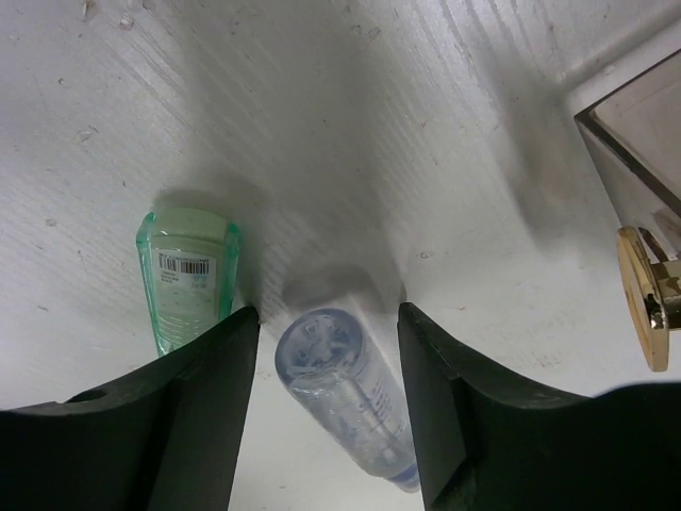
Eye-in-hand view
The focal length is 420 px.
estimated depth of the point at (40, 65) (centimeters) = 8.9
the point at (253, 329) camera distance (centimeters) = 13.9
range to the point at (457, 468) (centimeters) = 7.2
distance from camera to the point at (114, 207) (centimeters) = 11.5
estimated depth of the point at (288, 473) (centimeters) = 25.4
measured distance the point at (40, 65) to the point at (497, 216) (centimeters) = 12.0
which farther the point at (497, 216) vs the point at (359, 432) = point at (359, 432)
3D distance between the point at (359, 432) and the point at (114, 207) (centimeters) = 11.5
